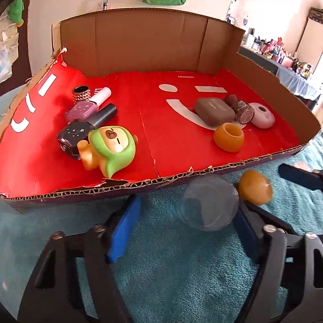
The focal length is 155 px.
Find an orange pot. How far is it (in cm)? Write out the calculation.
Position in the image: (229, 137)
Endpoints: (214, 132), (244, 142)
Span in pixels = √((244 - 214)² + (142 - 132)²) = 32 px
True span ≈ 3.6 cm
Distance from the camera = focal length × true span / span in pixels = 155 × 3.6 / 32 = 17.4 cm
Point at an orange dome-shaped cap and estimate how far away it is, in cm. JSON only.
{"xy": [254, 187], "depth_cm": 12.6}
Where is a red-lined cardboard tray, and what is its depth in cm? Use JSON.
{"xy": [159, 179], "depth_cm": 8.9}
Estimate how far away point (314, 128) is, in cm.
15.6
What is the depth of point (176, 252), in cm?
9.9
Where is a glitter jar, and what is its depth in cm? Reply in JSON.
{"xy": [243, 111], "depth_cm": 19.5}
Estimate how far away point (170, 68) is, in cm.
28.6
